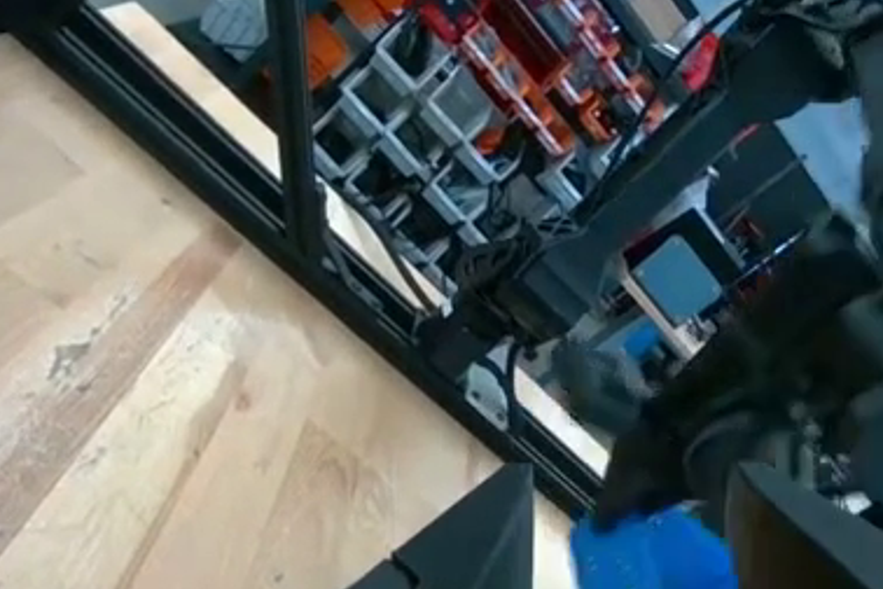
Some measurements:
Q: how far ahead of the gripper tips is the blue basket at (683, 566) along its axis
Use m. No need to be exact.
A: Looks like 0.26 m.
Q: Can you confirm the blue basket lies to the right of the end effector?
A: Yes
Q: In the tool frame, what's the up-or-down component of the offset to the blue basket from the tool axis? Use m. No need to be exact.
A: Looks like 0.20 m down.
